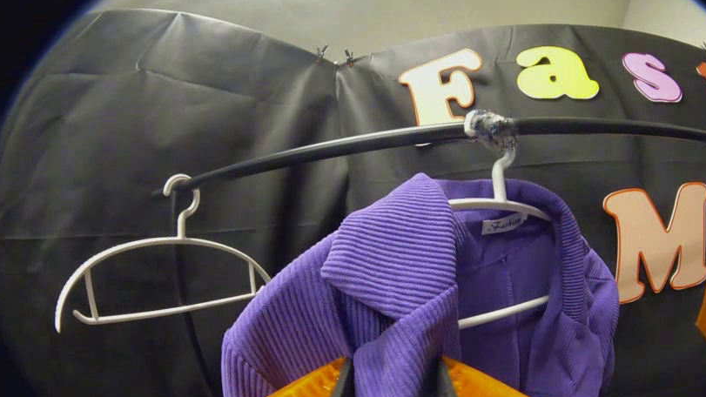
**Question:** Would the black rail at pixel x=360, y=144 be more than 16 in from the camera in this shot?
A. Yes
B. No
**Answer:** B

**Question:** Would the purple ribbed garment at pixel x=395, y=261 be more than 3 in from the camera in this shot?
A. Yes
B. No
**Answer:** A

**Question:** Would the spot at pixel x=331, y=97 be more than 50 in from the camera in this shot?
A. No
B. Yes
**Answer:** A

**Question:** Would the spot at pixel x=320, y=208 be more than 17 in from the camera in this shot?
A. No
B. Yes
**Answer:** B

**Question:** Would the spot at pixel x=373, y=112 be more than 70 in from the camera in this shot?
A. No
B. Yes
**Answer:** A

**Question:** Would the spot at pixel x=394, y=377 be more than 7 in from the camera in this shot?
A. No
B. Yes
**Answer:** A

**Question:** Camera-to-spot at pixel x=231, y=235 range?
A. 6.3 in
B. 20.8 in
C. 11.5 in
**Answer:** B

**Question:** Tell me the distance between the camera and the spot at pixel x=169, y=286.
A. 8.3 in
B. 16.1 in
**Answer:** B

